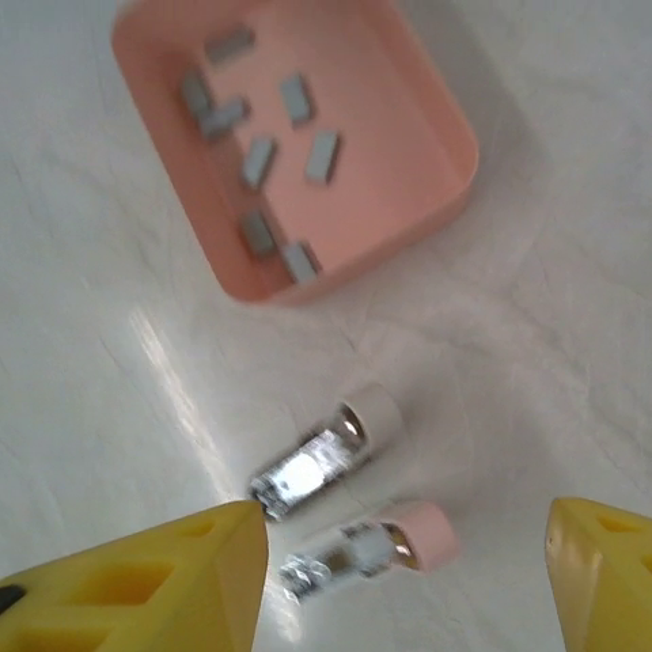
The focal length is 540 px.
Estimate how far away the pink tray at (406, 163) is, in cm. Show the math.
Physical span ≈ 13.6 cm
Opposite edges: (170, 175), (429, 55)
Apparent span = √((429 − 170)² + (175 − 55)²) = 285 px
Depth = focal length × physical span / apparent span = 540 × 13.6 / 285 = 25.8 cm
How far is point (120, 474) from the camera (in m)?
0.285
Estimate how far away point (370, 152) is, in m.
0.280
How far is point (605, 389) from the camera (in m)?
0.245
